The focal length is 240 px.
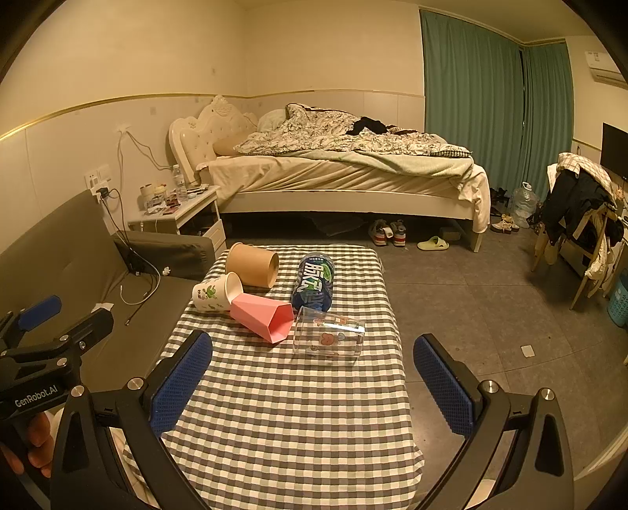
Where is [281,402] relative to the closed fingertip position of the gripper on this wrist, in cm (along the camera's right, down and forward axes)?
(-4.5, 15.0, 15.6)

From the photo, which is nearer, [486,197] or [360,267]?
[360,267]

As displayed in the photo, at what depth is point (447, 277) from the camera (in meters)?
1.259

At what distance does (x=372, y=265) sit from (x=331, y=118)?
1.671m

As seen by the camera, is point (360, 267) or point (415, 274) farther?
point (415, 274)

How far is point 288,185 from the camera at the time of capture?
55.70 inches

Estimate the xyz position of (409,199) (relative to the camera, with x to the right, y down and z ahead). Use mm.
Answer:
(579, -389, 1341)

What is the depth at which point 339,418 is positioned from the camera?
0.263 meters

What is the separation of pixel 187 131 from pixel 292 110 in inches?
34.16

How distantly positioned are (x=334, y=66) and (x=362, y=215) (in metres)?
1.881

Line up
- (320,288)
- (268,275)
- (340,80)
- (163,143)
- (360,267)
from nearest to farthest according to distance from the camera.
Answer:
(320,288) < (268,275) < (360,267) < (163,143) < (340,80)

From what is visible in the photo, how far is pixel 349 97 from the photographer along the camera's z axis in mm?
2233

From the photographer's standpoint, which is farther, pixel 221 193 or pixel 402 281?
pixel 221 193

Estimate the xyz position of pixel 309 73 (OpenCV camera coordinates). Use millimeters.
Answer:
(-52, -2147, 2113)

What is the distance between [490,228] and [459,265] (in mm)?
863

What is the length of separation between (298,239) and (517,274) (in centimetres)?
159.9

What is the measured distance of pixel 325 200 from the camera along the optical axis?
4.682 ft

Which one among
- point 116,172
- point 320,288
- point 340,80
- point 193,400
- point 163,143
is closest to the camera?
point 193,400

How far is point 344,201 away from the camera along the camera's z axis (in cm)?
141.6

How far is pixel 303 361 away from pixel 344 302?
0.143 meters

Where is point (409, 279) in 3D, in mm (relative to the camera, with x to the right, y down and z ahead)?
(531, 86, 1275)

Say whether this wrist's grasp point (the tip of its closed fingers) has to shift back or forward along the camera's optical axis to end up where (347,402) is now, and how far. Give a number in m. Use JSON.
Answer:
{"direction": "forward", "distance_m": 0.151}

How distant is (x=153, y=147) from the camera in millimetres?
1130

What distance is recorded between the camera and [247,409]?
0.898 feet

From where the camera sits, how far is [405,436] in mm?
230

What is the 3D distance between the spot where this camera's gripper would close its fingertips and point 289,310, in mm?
259

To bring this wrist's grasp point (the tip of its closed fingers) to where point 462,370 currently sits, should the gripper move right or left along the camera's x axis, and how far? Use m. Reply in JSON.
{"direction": "right", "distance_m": 0.057}
